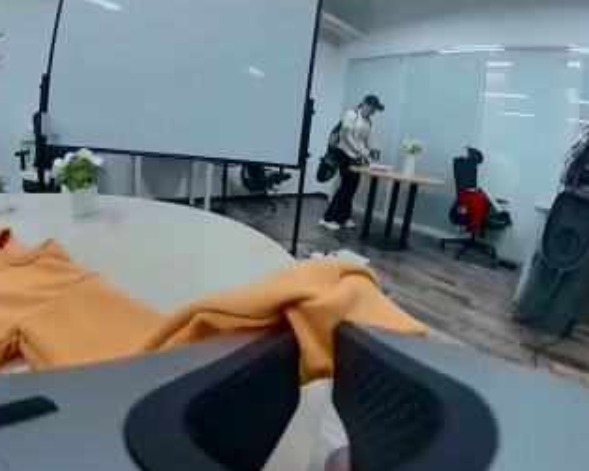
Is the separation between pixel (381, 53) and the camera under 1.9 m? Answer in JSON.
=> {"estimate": false}
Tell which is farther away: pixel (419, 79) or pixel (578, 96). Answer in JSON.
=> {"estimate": "pixel (419, 79)"}
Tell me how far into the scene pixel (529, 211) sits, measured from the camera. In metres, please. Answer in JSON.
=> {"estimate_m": 2.42}
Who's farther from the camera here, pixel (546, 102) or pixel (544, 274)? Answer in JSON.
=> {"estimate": "pixel (546, 102)"}
